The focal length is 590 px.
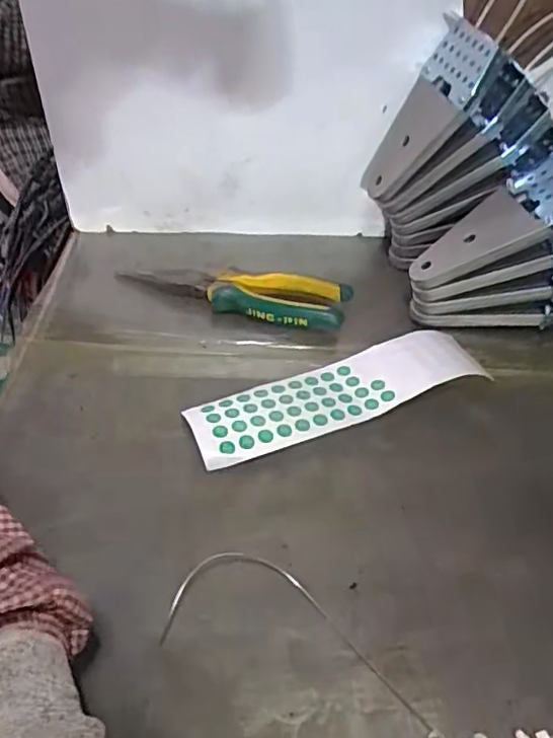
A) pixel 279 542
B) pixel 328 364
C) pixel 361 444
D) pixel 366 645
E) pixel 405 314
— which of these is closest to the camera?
pixel 366 645

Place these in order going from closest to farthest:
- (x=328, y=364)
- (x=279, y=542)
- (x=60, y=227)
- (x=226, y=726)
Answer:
1. (x=226, y=726)
2. (x=279, y=542)
3. (x=328, y=364)
4. (x=60, y=227)

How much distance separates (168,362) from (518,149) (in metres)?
0.306

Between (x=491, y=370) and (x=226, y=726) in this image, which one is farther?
(x=491, y=370)

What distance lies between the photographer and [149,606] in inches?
12.06

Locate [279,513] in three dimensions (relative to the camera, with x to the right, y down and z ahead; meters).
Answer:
(0.001, 0.085, 0.351)

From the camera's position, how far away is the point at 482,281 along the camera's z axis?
17.44 inches

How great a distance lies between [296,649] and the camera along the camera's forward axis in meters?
0.295

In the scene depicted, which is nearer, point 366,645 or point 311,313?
point 366,645

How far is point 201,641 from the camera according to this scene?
11.59 inches

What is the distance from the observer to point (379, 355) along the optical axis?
443 mm

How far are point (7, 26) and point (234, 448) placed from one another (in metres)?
0.699

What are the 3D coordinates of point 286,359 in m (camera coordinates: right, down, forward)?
(0.007, -0.007, 0.438)

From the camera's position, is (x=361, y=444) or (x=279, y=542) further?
(x=361, y=444)

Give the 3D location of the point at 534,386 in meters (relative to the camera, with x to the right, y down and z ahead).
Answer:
(0.189, 0.013, 0.435)

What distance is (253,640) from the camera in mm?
296

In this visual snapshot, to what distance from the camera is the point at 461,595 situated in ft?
1.050

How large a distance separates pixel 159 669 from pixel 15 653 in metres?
0.096

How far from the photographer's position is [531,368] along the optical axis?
0.449 meters

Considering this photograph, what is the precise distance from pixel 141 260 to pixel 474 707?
41.7 cm

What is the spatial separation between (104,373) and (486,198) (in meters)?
0.318

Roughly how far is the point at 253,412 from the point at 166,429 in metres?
0.059

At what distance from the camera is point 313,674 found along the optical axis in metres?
0.288
